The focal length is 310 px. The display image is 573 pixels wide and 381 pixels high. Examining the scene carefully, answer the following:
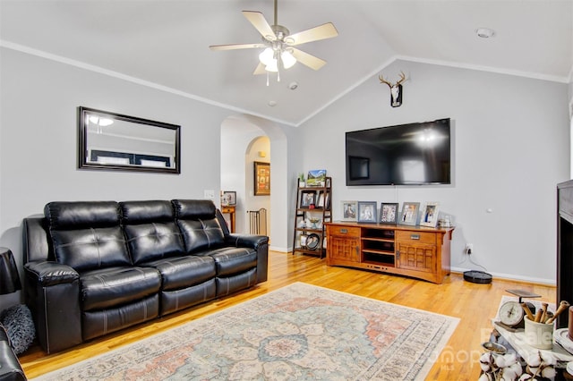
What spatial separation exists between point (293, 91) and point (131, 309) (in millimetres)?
3661

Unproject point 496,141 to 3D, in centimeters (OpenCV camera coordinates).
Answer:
(269, -62, 394)

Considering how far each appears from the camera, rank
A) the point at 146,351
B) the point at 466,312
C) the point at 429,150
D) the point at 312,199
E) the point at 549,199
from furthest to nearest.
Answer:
1. the point at 312,199
2. the point at 429,150
3. the point at 549,199
4. the point at 466,312
5. the point at 146,351

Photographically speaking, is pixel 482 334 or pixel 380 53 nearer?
pixel 482 334

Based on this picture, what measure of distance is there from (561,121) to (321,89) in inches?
122

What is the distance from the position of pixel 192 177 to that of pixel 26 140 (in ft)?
5.88

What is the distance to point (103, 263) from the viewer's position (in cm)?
283

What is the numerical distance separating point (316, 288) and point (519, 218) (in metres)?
2.66

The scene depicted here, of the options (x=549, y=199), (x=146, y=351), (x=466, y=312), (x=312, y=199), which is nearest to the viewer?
(x=146, y=351)

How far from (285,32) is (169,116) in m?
2.05

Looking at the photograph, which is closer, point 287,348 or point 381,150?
point 287,348

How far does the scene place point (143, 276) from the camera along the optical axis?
8.55 feet

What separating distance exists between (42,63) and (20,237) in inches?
64.6

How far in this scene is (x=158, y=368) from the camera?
2.00m

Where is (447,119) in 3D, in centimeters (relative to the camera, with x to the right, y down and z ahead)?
(218, -97, 417)

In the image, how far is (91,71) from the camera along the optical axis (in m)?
3.26

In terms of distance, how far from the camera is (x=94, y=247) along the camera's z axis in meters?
2.84

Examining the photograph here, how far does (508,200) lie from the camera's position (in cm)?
388

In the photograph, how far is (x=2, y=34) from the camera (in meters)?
2.63

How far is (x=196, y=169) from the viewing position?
168 inches

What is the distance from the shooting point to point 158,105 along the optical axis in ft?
12.7

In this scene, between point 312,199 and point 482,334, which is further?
point 312,199

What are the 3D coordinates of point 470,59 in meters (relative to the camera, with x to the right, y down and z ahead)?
(2.32, -1.65, 3.88)
